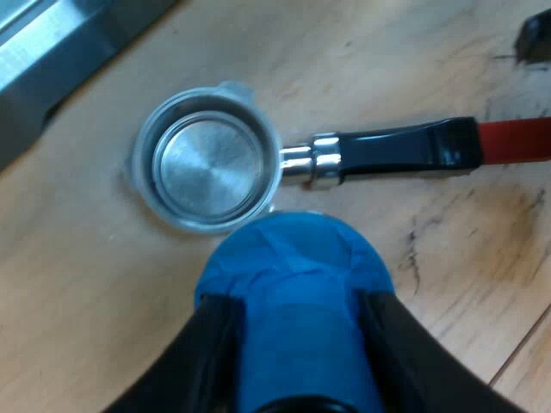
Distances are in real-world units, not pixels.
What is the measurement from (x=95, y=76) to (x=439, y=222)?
0.186 m

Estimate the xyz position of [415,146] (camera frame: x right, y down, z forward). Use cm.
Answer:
(6.3, -3.5, 24.7)

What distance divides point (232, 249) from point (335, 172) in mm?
129

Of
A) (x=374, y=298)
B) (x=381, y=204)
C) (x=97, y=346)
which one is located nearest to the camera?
(x=374, y=298)

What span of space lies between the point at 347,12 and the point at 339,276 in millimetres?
206

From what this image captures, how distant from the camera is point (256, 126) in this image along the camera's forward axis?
0.221 metres

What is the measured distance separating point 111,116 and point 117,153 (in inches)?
0.71

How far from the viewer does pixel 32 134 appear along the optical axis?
0.220 m

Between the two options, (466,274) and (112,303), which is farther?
(466,274)

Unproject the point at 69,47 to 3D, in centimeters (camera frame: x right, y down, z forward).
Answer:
(-8.2, -6.6, 20.2)

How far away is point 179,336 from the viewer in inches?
3.73

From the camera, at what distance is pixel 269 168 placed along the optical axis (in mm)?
219

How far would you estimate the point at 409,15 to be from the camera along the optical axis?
0.940 ft

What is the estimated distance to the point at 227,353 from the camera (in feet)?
0.340

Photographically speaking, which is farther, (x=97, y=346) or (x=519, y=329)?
(x=519, y=329)

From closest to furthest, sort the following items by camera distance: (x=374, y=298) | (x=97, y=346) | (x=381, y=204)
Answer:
(x=374, y=298), (x=97, y=346), (x=381, y=204)

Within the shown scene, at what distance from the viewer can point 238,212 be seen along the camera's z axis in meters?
0.221

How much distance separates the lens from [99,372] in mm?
232

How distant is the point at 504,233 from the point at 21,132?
0.238m

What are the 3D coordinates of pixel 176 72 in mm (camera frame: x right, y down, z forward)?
(-52, -72, 256)

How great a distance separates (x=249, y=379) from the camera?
0.274ft

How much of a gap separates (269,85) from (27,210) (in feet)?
0.420
